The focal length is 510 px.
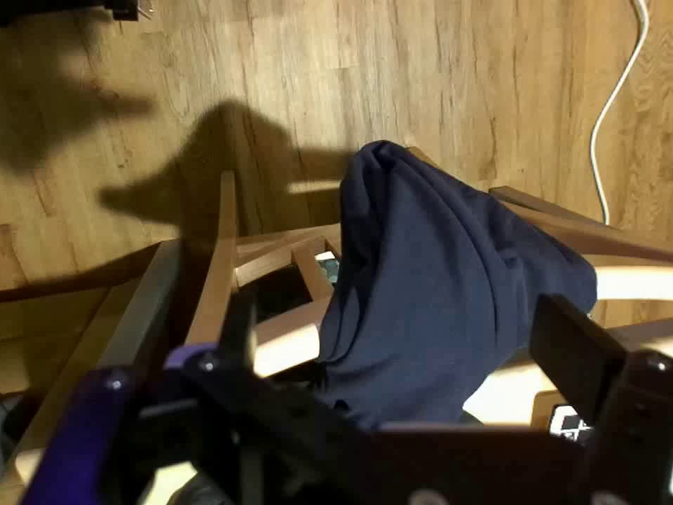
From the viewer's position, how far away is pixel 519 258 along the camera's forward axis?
0.375 meters

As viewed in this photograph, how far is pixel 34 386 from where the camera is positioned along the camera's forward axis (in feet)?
2.454

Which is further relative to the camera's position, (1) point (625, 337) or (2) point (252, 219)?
(2) point (252, 219)

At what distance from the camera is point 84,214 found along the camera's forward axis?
1165 millimetres

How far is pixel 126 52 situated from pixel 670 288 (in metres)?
1.080

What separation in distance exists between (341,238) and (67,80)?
0.939 m

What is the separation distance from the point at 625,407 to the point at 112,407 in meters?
0.094

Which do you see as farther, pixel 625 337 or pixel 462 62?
pixel 462 62

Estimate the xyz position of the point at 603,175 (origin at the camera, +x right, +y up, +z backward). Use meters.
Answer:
(0.693, 0.200, -1.400)

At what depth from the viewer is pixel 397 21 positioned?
1.180 meters

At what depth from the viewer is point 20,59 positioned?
1.044 m

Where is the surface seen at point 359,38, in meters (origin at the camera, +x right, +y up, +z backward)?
(0.050, 0.486, -1.174)

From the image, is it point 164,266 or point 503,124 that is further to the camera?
point 503,124

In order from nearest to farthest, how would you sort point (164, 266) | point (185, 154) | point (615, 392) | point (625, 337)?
point (615, 392), point (625, 337), point (164, 266), point (185, 154)

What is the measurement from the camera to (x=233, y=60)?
3.720 ft

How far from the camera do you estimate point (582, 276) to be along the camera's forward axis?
1.246ft

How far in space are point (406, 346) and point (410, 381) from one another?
35mm

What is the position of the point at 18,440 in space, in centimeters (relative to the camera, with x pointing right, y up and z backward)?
(-46.3, -27.4, -71.6)

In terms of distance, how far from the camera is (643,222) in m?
1.464

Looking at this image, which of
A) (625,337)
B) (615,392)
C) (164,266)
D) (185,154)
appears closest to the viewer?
(615,392)

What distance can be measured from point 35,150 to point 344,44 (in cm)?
73.4

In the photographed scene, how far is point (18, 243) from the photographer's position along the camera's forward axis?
1153 millimetres

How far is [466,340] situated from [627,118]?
4.138 ft
